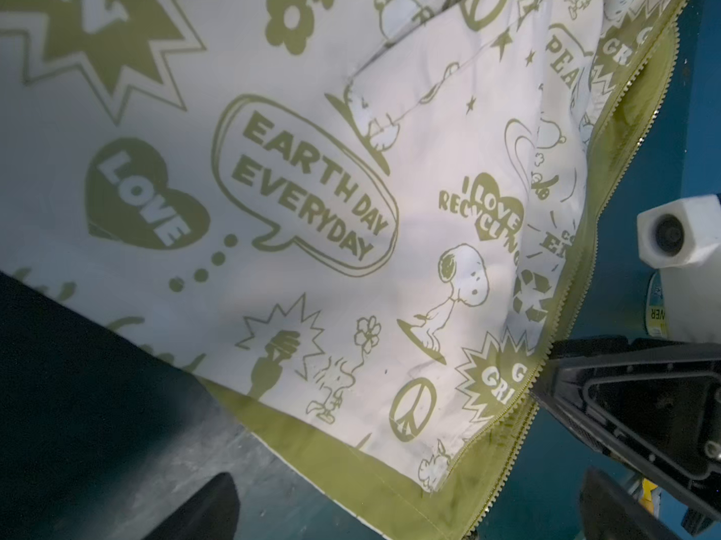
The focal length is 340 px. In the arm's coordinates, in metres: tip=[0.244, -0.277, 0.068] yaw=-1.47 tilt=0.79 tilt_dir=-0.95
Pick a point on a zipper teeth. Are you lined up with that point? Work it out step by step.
Zipper teeth: at (672, 20)
Where the gripper would land if lowered vertically: (320, 424)
Offset right in the image ≈ 0.216 m
Offset up in the image ≈ 0.192 m
Image right, in the arm's axes = (cos(yaw), sin(yaw)) = (cos(-1.47), sin(-1.47)) = (0.101, -0.995)
Image up, in the arm's axes = (-sin(yaw), cos(yaw)) = (0.995, 0.101)
Move = offset right × image right + offset up × image up = 0.216 × (0.101, -0.995) + 0.192 × (0.995, 0.101) = (0.213, -0.196) m
Goal = tip + move = (0.244, -0.277) + (0.213, -0.196) = (0.457, -0.473) m
Distance to move = √(0.213² + (-0.196)²) = 0.289 m
Lined up (within 0.02 m)? 0.289 ≥ 0.02, so no
